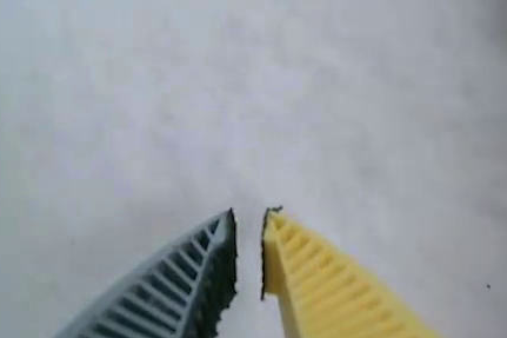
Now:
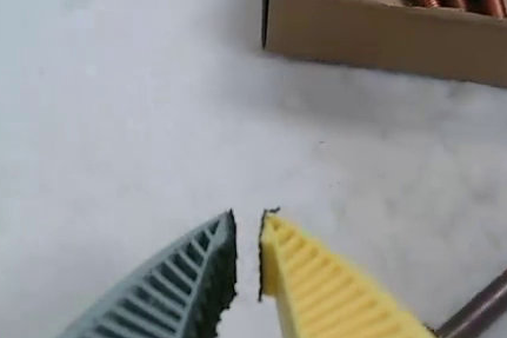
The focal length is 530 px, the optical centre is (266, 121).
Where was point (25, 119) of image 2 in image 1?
out of view
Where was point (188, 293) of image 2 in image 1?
on the gripper
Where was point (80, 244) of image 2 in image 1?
[365, 127]
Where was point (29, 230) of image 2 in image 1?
[313, 106]
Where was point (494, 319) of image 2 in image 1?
out of view
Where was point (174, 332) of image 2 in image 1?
on the gripper
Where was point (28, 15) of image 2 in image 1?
out of view
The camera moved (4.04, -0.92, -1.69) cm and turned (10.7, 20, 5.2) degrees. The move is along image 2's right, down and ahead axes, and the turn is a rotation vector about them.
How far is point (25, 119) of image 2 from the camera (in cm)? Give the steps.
Same point in image 1: out of view, so can't triangulate
Estimated depth: about 22.5 cm
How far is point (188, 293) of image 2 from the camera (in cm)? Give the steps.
Same point in image 1: it moves with the camera, so can't triangulate
Estimated depth: about 9.9 cm
